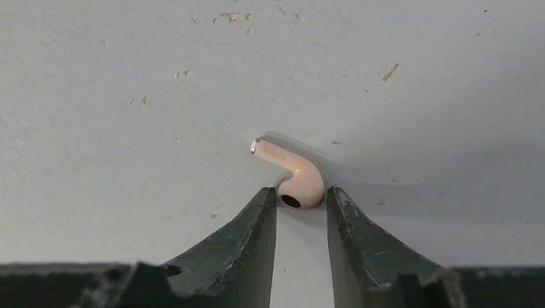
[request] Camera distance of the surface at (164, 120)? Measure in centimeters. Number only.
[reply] 14.4
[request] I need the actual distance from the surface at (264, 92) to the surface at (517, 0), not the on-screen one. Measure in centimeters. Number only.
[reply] 8.6
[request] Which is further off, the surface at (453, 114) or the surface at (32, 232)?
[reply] surface at (32, 232)
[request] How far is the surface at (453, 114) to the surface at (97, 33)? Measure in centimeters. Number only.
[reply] 12.2
